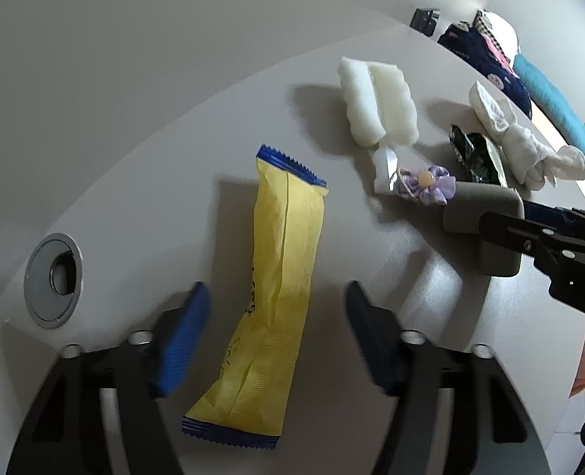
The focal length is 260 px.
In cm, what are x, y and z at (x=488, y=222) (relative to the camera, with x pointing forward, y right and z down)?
(11.9, 11.7, -0.7)

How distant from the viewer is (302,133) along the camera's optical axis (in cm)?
17.0

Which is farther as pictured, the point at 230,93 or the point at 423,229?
the point at 230,93

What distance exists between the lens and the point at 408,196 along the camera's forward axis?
14.8cm

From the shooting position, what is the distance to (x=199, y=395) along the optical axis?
105mm

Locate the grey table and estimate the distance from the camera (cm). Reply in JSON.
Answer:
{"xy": [152, 179], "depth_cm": 14.5}

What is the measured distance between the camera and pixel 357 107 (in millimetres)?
153

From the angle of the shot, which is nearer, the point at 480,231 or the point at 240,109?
the point at 480,231

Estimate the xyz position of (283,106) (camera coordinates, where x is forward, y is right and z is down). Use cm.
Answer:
(17.9, -0.6, -10.0)

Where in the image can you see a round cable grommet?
(53, 281)

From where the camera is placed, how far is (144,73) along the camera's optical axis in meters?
0.11

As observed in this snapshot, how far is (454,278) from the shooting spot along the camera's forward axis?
0.469 feet

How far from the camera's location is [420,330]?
0.423ft

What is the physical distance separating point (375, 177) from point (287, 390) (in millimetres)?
137

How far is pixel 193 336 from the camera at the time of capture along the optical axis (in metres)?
0.09

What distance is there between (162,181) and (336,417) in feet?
0.56

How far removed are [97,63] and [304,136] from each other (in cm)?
14.4

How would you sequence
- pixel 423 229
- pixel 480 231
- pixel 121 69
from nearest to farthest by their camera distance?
1. pixel 121 69
2. pixel 480 231
3. pixel 423 229

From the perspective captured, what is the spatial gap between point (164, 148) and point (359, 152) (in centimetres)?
13.6
